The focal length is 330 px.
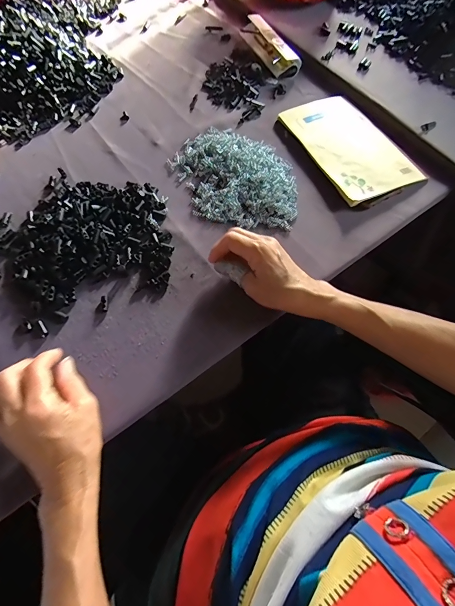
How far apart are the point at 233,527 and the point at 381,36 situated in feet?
2.680

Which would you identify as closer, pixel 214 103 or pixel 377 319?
pixel 377 319

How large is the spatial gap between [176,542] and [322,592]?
17.4cm

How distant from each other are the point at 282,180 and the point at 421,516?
1.273 feet

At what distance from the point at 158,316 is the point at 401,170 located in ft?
1.351

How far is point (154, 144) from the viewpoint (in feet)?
1.623

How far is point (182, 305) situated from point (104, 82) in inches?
17.79

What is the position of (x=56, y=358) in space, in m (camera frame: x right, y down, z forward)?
(-0.165, 0.051, 0.320)

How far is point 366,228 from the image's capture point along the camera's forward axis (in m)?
0.445

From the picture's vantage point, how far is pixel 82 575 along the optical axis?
0.869 ft

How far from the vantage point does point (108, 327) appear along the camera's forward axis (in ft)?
1.244

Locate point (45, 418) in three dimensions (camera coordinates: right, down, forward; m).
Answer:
(-0.149, 0.093, 0.276)

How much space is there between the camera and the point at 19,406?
28.0 cm

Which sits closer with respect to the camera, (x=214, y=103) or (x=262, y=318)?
(x=262, y=318)

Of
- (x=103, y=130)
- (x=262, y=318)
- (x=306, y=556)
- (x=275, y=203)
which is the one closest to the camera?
(x=306, y=556)

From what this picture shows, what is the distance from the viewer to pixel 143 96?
540mm

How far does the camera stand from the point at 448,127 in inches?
19.66

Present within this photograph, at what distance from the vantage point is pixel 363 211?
451 mm

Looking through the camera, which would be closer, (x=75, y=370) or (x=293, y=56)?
(x=75, y=370)

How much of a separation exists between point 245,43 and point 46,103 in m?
0.391

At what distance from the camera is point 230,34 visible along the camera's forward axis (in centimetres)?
61.4

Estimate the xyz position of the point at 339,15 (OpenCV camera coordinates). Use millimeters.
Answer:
(234, -602, 632)

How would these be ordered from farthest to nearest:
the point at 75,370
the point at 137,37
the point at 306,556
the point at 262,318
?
1. the point at 137,37
2. the point at 262,318
3. the point at 75,370
4. the point at 306,556
